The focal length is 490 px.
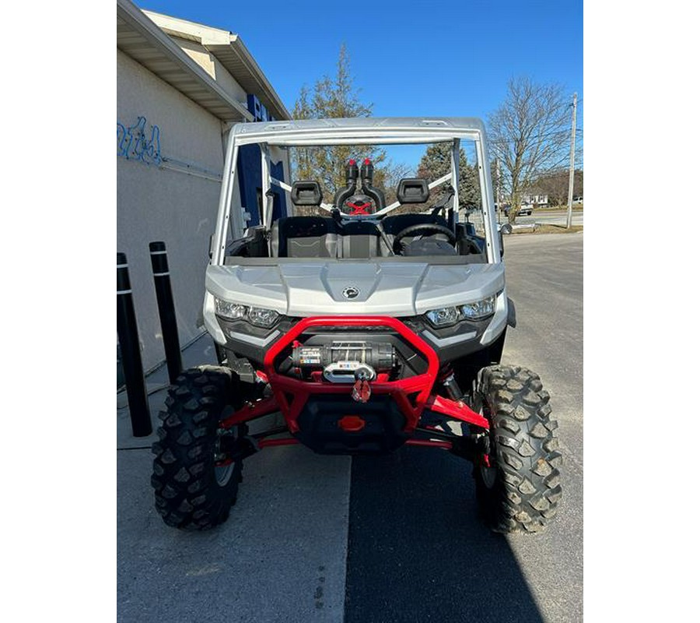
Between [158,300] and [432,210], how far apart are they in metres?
2.62

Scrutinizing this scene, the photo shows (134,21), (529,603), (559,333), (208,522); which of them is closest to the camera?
(529,603)

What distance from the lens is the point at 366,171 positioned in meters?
4.60

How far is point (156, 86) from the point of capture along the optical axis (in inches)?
245

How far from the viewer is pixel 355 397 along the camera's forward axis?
2139 mm

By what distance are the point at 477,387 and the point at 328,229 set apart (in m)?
1.50

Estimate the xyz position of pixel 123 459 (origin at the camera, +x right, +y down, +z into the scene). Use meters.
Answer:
(-1.62, 1.06, 3.48)

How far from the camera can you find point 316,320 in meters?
2.21

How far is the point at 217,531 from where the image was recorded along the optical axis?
2.64 meters

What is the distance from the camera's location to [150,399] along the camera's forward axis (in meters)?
4.59

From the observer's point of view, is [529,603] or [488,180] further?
[488,180]

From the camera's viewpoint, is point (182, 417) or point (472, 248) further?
point (472, 248)

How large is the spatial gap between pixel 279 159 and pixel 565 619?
12.2m

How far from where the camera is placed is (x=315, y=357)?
2.23m

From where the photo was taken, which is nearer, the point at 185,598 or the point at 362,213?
the point at 185,598

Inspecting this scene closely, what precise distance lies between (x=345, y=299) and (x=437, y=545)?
1369 millimetres

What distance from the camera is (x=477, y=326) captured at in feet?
7.72

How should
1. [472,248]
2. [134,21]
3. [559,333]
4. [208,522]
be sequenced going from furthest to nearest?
[559,333], [134,21], [472,248], [208,522]

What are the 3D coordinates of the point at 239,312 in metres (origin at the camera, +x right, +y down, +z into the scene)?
(-0.55, 0.01, 2.42)

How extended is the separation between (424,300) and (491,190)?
1.05 meters

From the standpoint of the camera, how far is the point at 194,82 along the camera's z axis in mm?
6699

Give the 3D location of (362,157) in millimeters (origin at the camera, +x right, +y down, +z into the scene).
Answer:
(345, -4393, 13938)

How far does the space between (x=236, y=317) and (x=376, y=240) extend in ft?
4.08
